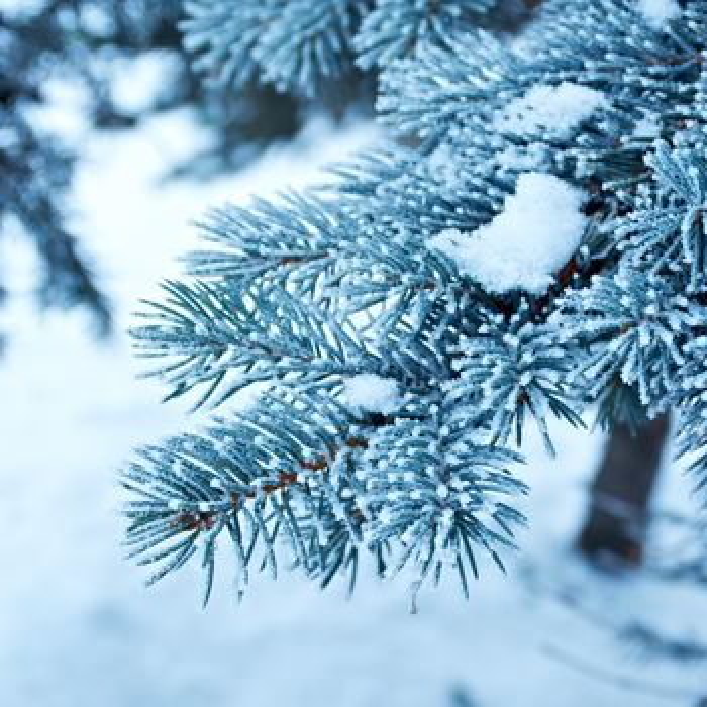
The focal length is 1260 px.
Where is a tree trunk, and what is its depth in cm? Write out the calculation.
Location: (625, 493)
Edges: (602, 562), (645, 421)
Size in pixels = sqrt((645 - 602)^2 + (562 - 421)^2) = 147 px
Real size ≈ 40.0 cm
Distance = focal length * real size / size in pixels = 1260 * 40.0 / 147 = 342.9 cm
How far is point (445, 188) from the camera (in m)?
1.249
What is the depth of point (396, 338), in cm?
120.9
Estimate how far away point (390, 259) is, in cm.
120.2
